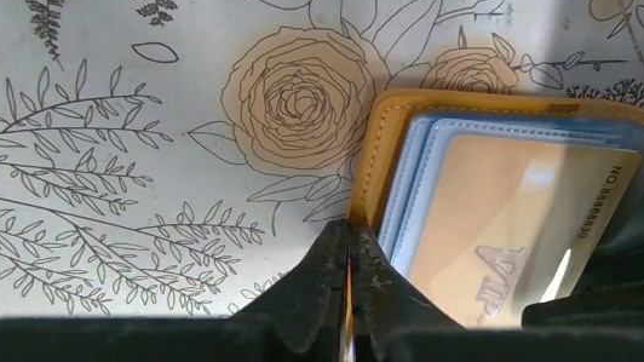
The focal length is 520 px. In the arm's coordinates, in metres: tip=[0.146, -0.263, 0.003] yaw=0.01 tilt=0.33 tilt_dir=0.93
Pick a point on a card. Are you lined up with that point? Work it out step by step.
Card: pixel (516, 210)
Spot straight below the gripper: (345, 226)
Error right in the picture ~ 0.046 m
Error up in the picture ~ 0.008 m
Picture right, in the arm's axes = (cos(yaw), sin(yaw)) = (cos(0.01), sin(0.01)) = (1.000, 0.010)
Picture up, in the arm's axes = (-sin(yaw), cos(yaw)) = (-0.010, 1.000)
Move = error right * picture right + error up * picture up = 0.046 * (1.000, 0.010) + 0.008 * (-0.010, 1.000) = (0.046, 0.008) m
Target = tip + move = (0.146, -0.263) + (0.046, 0.008) = (0.192, -0.255) m
Length of the move = sqrt(0.046**2 + 0.008**2) = 0.047 m
Lined up (within 0.02 m)? 0.047 >= 0.02, so no
